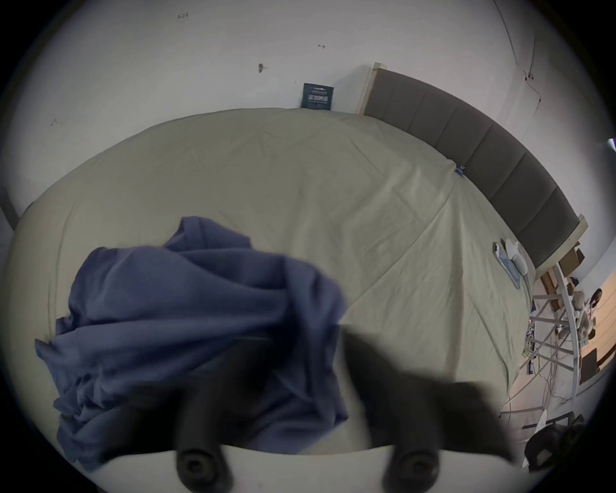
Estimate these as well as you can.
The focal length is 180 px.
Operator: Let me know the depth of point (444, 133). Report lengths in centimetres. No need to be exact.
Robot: about 50 centimeters
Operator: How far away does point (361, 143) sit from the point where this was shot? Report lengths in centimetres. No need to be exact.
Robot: about 44 centimeters
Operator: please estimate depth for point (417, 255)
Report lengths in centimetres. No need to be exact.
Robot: about 23 centimeters
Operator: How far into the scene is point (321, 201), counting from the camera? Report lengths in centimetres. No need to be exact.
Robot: about 25 centimeters
